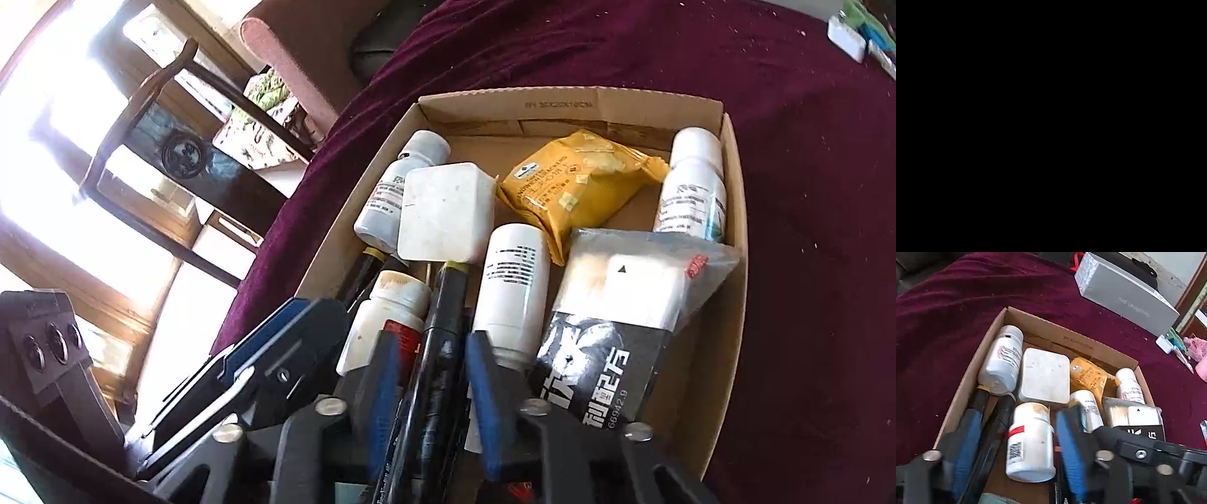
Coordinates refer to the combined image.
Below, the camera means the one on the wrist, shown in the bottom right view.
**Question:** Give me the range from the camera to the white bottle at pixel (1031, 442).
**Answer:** approximately 13.1 centimeters

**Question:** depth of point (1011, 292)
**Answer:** approximately 33.3 centimeters

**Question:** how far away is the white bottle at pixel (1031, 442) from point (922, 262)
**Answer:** approximately 123.2 centimeters

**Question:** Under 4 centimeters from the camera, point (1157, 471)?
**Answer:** nope

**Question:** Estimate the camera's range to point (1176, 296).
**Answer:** approximately 168.6 centimeters

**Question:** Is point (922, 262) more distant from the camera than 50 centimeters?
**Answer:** yep

